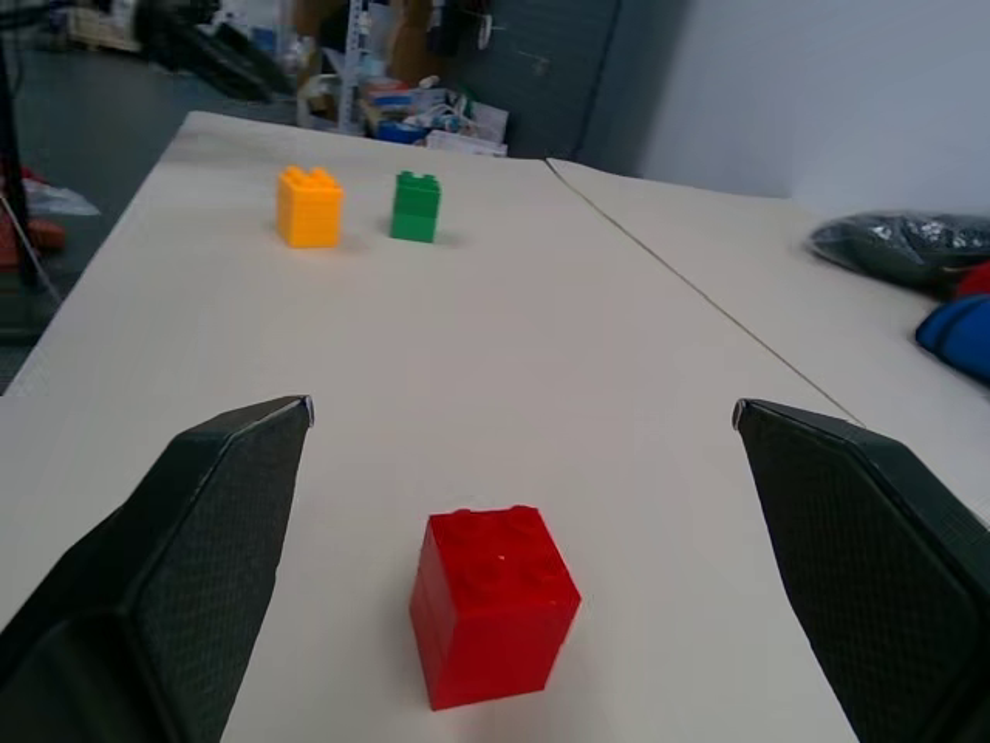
In the camera's frame, moving the orange-yellow cube seen at (311, 197) to where the red cube seen at (492, 607) is takes 10.3 cm right, 15.2 cm down and 22.2 cm back.
In image terms, the vertical direction the green cube seen at (418, 192) must move to reach the red cube seen at (492, 607) is down.
the red cube seen at (492, 607) is the destination; in depth from the camera, the green cube seen at (418, 192) goes closer
